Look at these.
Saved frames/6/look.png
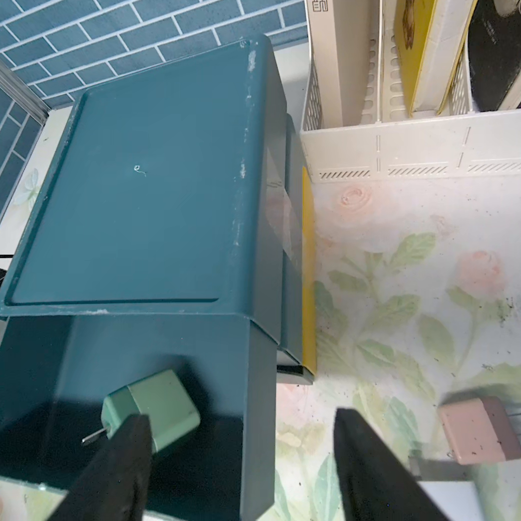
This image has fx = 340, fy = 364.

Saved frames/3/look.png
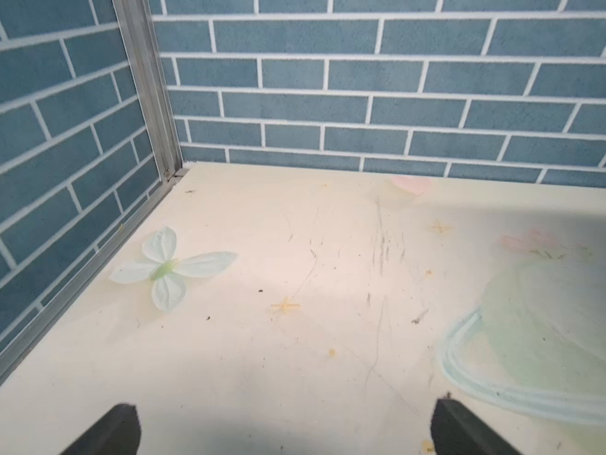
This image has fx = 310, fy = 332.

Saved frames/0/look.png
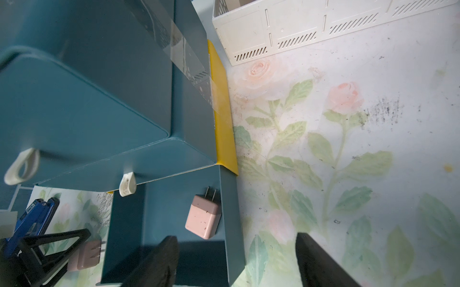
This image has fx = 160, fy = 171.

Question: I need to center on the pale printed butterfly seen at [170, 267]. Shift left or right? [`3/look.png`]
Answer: left

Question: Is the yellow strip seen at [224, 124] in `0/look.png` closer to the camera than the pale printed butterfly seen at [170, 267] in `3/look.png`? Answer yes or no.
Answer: Yes.

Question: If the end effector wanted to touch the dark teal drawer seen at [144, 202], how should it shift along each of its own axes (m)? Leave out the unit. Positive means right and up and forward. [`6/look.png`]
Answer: [-0.059, 0.002, 0.146]

